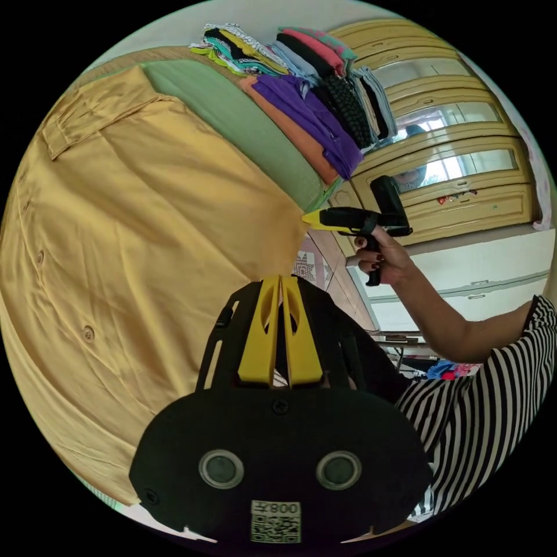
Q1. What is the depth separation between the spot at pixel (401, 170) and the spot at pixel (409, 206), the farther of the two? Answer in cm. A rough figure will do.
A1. about 16 cm

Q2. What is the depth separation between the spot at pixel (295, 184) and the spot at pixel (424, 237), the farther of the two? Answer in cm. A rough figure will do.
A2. about 75 cm

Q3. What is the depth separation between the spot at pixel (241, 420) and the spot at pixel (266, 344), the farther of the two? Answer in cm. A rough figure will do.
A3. about 3 cm

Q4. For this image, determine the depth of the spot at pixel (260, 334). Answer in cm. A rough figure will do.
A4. about 8 cm

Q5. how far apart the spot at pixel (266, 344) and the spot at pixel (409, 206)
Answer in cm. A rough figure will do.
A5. about 143 cm

